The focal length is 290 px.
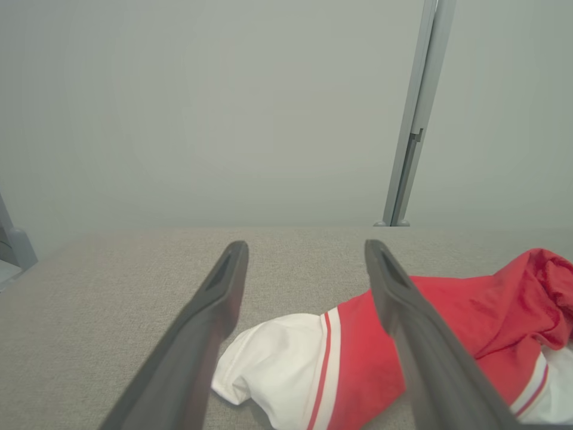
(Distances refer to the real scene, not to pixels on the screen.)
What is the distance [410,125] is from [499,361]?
2.067 ft

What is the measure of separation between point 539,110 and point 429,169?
0.319 meters

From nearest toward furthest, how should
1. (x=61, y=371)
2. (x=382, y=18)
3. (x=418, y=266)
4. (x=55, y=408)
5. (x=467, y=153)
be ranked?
(x=55, y=408), (x=61, y=371), (x=418, y=266), (x=382, y=18), (x=467, y=153)

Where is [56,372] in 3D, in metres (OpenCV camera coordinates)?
(-0.196, 0.135, 0.251)

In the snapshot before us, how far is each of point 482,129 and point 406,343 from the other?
0.860 meters

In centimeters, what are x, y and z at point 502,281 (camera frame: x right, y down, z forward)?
(21.2, 6.5, 26.4)

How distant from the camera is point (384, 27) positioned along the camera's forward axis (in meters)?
0.624

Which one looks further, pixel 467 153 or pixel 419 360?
pixel 467 153

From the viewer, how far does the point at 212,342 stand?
72 millimetres

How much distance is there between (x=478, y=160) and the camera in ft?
2.517

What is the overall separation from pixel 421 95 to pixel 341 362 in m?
0.697

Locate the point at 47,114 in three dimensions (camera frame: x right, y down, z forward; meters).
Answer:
(-0.502, -0.212, 0.649)

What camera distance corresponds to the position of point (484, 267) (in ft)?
1.270

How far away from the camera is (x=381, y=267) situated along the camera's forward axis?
8.7cm

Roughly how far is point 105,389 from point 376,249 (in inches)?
10.26

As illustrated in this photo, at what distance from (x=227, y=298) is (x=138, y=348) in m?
0.247

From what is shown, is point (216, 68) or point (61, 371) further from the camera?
point (216, 68)

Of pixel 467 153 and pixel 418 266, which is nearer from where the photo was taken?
pixel 418 266

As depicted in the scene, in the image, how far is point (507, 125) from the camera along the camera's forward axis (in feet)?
2.379

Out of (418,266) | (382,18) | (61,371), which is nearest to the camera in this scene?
(61,371)

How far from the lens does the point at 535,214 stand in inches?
33.23

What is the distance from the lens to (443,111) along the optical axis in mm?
711

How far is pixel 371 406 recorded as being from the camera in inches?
7.47
